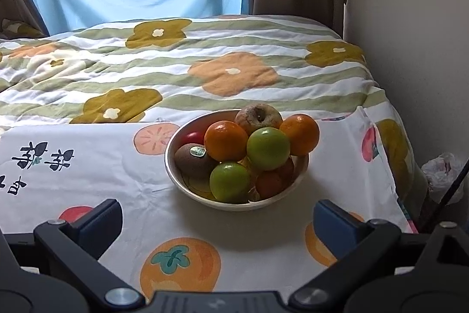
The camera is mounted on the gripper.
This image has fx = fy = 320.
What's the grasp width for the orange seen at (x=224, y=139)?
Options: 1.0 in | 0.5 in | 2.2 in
2.2 in
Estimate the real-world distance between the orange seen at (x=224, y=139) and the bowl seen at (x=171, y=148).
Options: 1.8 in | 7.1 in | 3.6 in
3.6 in
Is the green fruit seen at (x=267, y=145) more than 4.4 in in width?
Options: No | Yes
No
